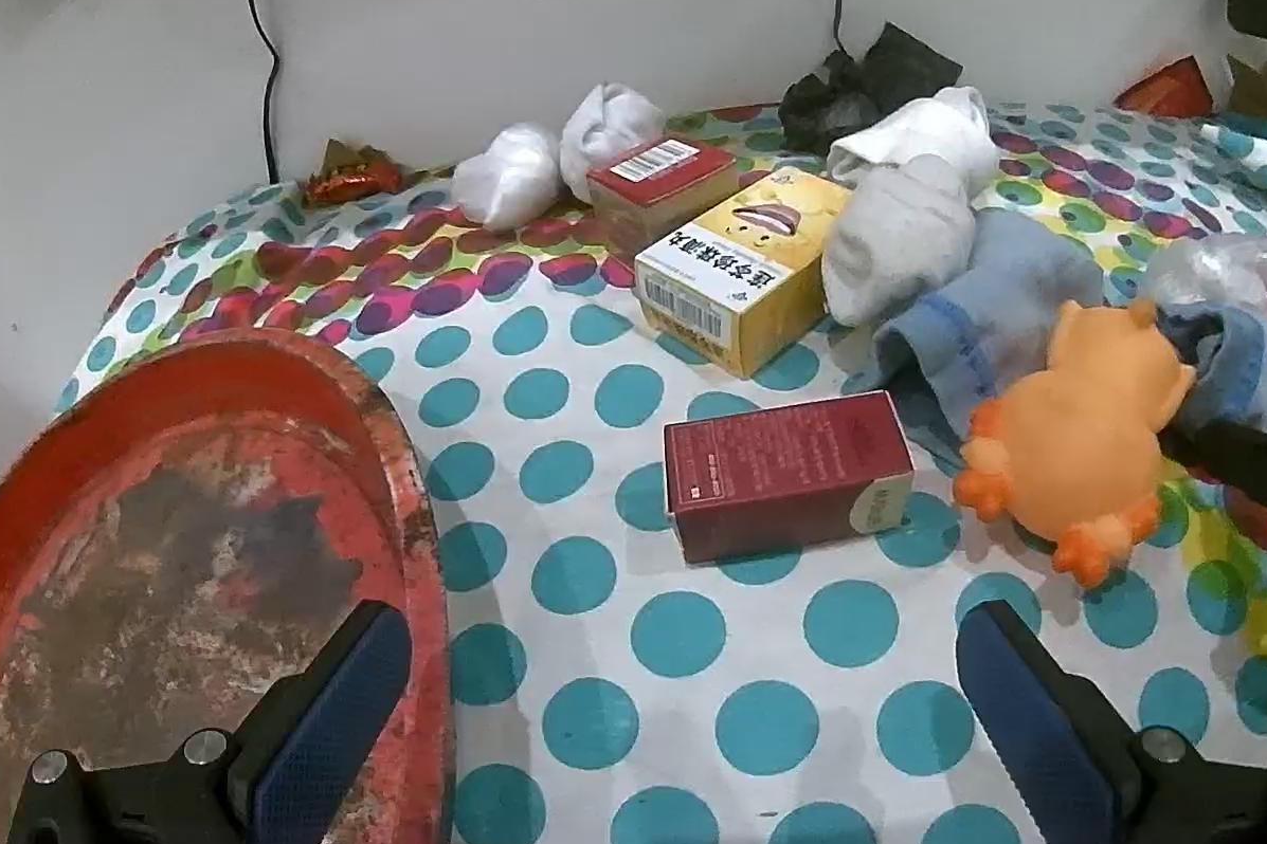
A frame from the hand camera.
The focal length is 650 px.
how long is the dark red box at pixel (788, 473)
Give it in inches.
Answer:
2.4in
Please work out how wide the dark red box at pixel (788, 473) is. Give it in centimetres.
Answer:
3.8cm
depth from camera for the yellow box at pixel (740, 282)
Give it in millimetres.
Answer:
208mm
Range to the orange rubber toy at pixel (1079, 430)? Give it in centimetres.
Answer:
13.6cm
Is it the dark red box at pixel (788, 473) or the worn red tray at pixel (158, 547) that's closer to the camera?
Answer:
the dark red box
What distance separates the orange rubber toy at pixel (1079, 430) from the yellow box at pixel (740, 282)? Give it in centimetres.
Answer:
11.5cm
